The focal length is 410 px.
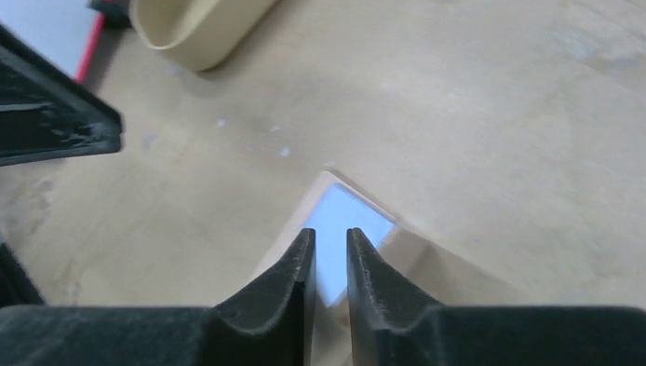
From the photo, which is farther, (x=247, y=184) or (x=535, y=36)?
(x=247, y=184)

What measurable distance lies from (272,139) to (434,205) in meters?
0.128

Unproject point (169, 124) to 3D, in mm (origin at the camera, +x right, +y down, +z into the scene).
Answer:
(-131, -50, 352)

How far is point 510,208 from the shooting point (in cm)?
20.4

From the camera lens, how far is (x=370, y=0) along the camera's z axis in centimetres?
28.2

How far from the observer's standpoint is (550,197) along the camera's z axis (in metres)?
0.196

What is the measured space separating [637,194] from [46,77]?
271 mm

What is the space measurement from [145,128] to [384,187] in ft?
0.782

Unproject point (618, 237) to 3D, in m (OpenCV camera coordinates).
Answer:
(0.135, 0.025, 0.178)

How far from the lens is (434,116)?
237mm

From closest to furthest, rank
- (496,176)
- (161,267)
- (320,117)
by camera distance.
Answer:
(496,176) < (320,117) < (161,267)

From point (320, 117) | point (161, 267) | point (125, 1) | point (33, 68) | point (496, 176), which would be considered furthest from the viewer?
point (125, 1)

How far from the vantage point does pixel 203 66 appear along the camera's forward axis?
332 mm

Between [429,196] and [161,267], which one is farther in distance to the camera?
[161,267]

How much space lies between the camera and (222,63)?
340mm

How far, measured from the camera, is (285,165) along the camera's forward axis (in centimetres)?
28.1

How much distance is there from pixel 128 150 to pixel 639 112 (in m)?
0.375

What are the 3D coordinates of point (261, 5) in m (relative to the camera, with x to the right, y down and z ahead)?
(-0.047, -0.135, 0.311)

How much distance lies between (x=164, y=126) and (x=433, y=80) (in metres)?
0.233

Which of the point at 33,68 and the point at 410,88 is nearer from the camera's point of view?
the point at 33,68

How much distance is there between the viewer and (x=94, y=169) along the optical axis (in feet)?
1.280

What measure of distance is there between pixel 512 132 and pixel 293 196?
0.138 m

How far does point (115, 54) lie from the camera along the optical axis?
0.423 m
